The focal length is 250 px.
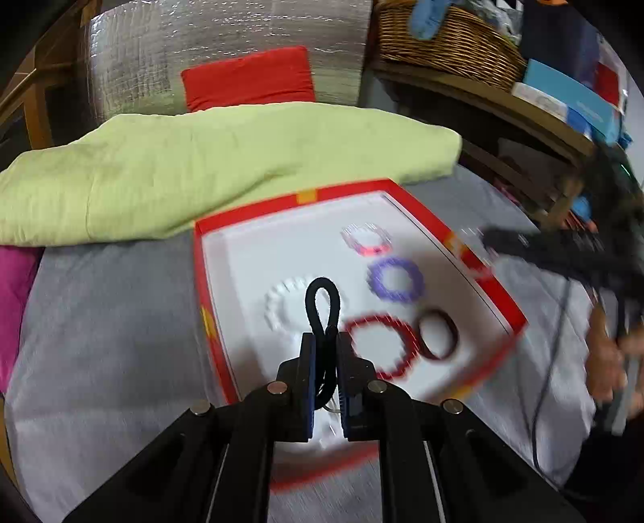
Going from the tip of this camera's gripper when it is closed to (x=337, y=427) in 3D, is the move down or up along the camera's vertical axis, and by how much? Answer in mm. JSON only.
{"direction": "down", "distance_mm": 70}

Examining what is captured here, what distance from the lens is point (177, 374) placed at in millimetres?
166

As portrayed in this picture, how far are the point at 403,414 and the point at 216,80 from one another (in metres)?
0.851

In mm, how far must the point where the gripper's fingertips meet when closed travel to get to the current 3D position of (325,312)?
78

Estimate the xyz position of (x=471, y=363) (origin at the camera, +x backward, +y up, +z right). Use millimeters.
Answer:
(-182, -79, 135)

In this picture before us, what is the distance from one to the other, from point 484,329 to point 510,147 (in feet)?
2.565

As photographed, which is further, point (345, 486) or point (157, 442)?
point (345, 486)

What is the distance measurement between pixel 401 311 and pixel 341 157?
246 mm

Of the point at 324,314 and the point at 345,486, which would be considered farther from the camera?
the point at 324,314

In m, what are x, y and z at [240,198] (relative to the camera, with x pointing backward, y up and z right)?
(-0.295, 0.099, -0.104)

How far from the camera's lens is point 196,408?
0.213 ft

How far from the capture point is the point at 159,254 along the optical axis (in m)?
0.249

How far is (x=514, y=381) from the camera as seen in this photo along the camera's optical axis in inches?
6.66

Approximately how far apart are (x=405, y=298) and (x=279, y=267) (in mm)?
125

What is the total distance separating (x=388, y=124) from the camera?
37.1 centimetres

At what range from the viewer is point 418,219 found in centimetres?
29.8

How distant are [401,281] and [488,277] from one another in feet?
0.329

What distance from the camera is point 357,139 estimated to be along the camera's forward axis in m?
0.350

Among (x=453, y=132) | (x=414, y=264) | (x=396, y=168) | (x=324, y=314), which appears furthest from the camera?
(x=453, y=132)

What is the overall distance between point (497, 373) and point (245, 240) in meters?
0.297

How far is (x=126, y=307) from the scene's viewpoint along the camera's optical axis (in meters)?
0.198

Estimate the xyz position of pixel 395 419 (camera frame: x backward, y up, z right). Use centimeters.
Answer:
(-6.3, -4.3, 2.2)

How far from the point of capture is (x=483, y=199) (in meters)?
0.407

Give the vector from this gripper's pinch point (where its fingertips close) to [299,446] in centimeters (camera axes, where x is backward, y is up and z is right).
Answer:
(-0.6, -8.0, -1.5)

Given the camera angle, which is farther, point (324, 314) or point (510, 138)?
point (510, 138)

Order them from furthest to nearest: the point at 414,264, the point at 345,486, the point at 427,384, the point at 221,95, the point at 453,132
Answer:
1. the point at 221,95
2. the point at 453,132
3. the point at 414,264
4. the point at 427,384
5. the point at 345,486

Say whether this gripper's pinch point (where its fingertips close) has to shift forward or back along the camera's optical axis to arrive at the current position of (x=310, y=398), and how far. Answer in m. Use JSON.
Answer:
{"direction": "back", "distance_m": 0.053}
